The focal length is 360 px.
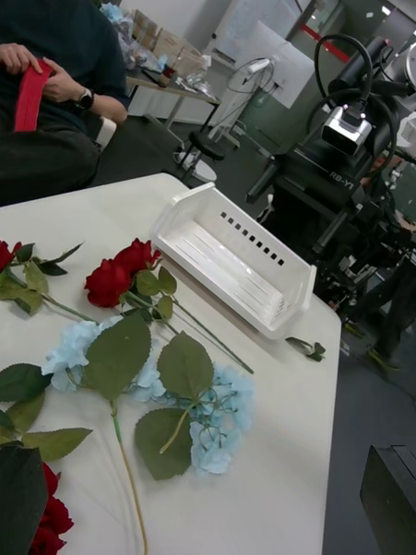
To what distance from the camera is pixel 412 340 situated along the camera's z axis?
3678 millimetres

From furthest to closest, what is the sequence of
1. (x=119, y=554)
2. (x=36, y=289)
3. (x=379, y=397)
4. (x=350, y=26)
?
(x=350, y=26)
(x=379, y=397)
(x=36, y=289)
(x=119, y=554)

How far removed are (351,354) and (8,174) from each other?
255.7 cm

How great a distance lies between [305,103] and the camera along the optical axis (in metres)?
5.042

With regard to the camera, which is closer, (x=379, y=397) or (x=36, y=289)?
(x=36, y=289)

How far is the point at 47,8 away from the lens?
1.062 metres

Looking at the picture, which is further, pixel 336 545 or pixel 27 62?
pixel 336 545

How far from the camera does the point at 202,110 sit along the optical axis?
4575 millimetres

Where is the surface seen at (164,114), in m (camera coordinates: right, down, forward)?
(-0.498, -1.874, 4.122)

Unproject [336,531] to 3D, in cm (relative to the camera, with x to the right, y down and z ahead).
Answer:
(53.2, 105.8, 149.9)

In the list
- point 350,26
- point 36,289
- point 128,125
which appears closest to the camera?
point 36,289

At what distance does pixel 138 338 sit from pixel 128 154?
114.65 inches

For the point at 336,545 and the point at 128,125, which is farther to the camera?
the point at 128,125

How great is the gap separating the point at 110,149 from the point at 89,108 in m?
1.820

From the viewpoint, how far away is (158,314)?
65.1cm

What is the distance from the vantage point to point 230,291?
0.838m

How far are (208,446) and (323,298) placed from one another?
2.719 ft

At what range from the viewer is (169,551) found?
39.3 cm

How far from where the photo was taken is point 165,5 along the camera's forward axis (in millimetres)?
2882

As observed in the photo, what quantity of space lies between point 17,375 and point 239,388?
29.5cm

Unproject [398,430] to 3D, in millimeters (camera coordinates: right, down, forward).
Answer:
(1219, 982, 2315)

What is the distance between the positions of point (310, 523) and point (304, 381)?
289 mm

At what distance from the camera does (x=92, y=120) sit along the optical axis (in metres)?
1.235
